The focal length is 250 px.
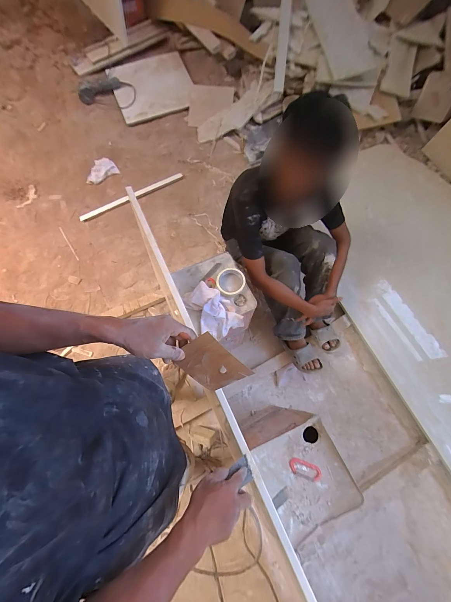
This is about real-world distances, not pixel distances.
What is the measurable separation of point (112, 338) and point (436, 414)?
1.473 meters

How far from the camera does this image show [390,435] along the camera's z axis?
3.654 ft

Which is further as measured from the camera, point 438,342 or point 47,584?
point 438,342

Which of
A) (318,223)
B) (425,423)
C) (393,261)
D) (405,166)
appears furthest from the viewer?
(405,166)

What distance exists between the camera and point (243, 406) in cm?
115.3

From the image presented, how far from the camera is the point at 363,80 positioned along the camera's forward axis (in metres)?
1.552

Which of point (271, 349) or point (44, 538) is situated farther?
point (271, 349)

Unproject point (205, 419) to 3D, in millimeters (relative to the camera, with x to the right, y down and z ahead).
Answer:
(-92, 545, 1136)

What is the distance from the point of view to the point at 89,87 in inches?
66.80

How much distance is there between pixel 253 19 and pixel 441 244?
5.834 feet

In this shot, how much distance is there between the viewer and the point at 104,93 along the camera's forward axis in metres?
1.673

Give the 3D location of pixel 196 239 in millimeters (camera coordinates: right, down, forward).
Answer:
(-172, -364, 1473)

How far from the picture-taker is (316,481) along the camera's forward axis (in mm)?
654

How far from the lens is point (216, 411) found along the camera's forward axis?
1.122m

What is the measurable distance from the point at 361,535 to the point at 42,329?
138.8cm

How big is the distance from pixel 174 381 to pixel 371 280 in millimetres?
1153

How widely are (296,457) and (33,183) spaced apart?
201.4cm

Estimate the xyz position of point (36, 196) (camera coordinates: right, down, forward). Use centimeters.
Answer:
(-115.2, -63.5, 150.5)

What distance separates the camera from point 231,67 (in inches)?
65.70

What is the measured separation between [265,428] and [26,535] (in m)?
0.716

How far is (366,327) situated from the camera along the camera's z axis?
1.207 metres

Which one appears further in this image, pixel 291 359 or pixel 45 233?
pixel 45 233

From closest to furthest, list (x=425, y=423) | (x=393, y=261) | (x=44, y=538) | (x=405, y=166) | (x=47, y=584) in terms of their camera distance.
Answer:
(x=44, y=538), (x=47, y=584), (x=425, y=423), (x=393, y=261), (x=405, y=166)
